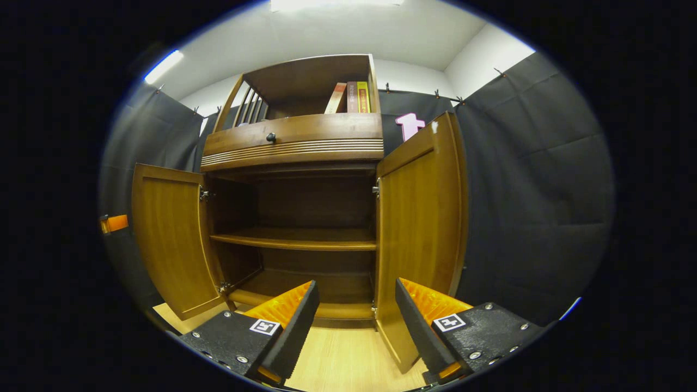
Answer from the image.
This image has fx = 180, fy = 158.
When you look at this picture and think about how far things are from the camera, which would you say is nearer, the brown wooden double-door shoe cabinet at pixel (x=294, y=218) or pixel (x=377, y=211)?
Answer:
pixel (x=377, y=211)
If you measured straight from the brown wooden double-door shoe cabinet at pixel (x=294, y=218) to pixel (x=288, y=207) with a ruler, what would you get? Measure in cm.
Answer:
6.3 centimetres
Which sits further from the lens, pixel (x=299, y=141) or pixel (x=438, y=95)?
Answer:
pixel (x=438, y=95)
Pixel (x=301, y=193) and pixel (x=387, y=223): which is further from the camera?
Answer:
pixel (x=301, y=193)
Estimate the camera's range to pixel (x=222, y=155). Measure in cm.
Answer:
41.4 centimetres
